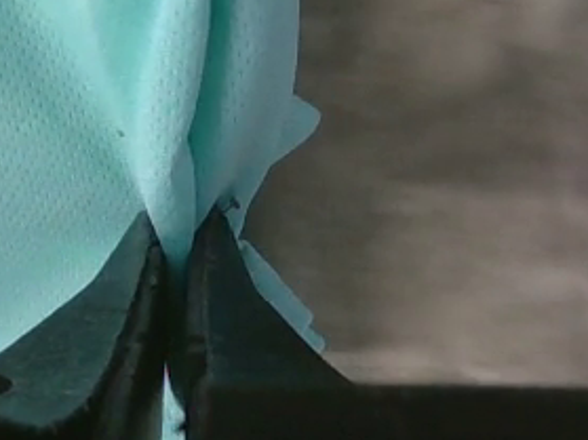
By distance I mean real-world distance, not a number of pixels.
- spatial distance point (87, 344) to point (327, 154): 8.4 cm
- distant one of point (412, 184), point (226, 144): point (412, 184)
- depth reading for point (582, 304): 17.4 cm
